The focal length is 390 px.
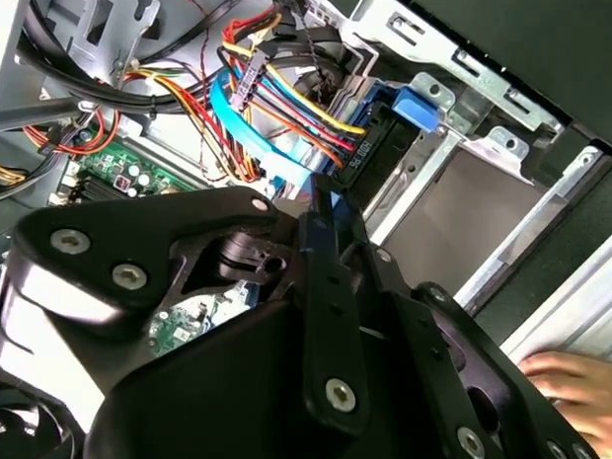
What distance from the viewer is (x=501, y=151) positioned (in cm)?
14.8

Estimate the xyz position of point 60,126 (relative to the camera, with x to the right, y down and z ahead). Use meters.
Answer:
(-0.163, -0.068, 0.255)

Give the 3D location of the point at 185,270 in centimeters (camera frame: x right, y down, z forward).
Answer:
(-3.0, 1.0, 9.7)

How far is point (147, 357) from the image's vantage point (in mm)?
71

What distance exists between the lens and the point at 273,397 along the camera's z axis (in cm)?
6.9

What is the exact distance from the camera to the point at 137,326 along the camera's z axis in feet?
0.228

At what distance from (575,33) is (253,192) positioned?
110mm

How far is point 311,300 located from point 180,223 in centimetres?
3.5

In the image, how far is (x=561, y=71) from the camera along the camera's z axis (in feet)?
0.402

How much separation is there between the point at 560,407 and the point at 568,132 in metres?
0.303

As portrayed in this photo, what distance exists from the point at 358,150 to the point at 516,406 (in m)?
0.097

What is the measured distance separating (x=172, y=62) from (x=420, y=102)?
19.6 cm

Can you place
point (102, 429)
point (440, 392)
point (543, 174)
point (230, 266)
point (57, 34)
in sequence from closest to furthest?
1. point (102, 429)
2. point (440, 392)
3. point (230, 266)
4. point (543, 174)
5. point (57, 34)

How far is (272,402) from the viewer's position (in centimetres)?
6.8

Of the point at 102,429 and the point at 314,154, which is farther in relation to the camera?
the point at 314,154

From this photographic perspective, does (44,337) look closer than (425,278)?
Yes

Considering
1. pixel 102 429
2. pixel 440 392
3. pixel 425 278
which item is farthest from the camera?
pixel 425 278

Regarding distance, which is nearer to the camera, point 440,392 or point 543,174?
point 440,392

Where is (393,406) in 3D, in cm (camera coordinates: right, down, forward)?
(1.7, 3.5, 7.7)

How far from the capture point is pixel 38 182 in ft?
1.015

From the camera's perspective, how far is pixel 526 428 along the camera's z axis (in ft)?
0.269

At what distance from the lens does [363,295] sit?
0.371 feet

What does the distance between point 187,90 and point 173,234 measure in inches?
7.26
